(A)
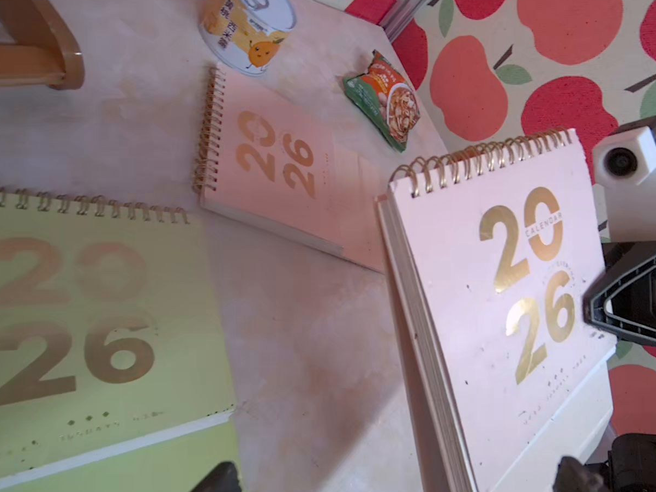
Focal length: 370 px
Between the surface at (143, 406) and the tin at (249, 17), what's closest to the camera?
surface at (143, 406)
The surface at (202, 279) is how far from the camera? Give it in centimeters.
28.4
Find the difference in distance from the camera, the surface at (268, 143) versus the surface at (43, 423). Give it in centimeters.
16.8
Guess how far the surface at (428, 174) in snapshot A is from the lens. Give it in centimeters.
13.3
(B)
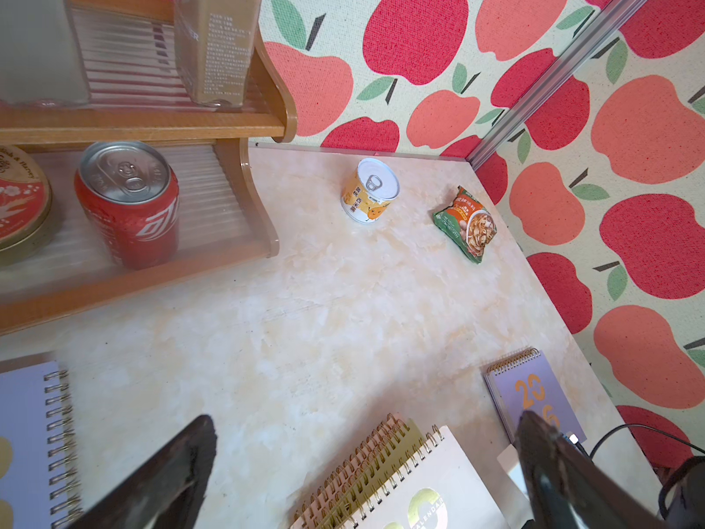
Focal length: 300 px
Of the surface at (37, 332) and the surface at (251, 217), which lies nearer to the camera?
surface at (37, 332)
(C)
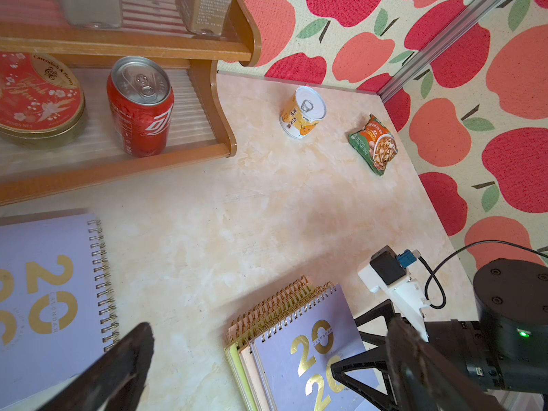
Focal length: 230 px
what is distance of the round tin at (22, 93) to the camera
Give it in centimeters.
23.5
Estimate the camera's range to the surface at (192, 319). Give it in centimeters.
28.4
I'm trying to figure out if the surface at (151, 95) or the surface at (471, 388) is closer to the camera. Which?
surface at (471, 388)
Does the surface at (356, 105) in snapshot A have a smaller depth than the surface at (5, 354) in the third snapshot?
no
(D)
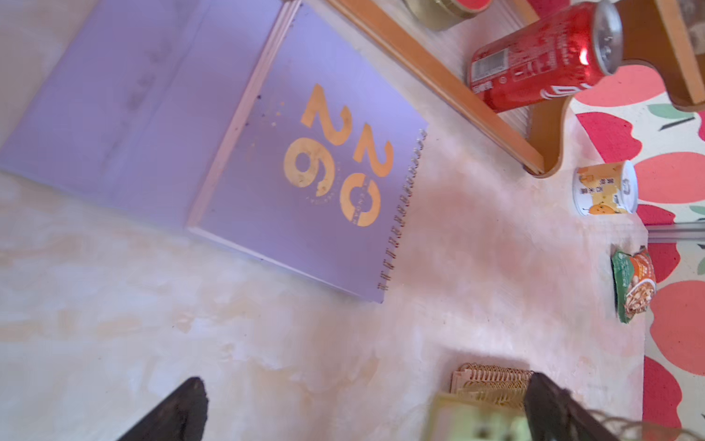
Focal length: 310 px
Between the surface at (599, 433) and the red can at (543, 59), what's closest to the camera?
surface at (599, 433)
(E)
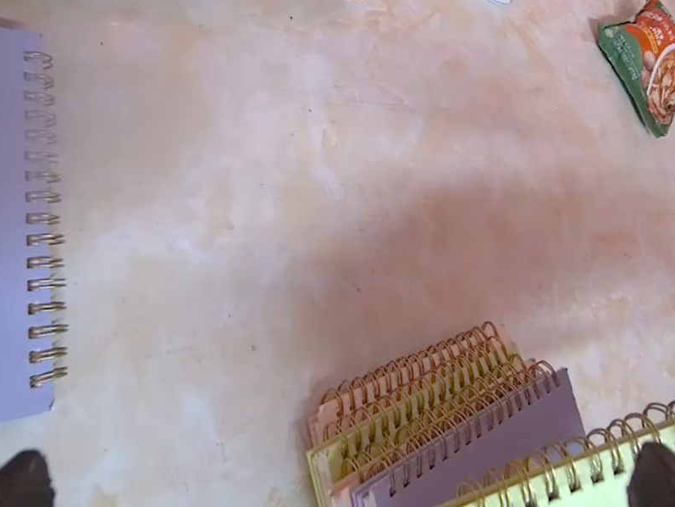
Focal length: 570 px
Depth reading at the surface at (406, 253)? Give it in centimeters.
35.9
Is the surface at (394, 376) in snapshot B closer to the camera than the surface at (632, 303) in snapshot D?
yes
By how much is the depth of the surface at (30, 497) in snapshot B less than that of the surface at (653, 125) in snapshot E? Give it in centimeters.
36.3
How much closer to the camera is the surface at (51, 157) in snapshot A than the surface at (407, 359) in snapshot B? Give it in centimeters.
12.9
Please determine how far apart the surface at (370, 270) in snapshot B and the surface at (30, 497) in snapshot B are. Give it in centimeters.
36.1
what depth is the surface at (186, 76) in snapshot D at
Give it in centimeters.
17.2
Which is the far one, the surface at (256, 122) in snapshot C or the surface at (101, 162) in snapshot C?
surface at (256, 122) in snapshot C
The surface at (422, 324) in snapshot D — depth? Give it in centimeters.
27.1
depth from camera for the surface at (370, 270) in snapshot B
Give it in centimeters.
43.8
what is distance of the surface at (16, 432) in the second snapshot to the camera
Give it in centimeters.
21.5
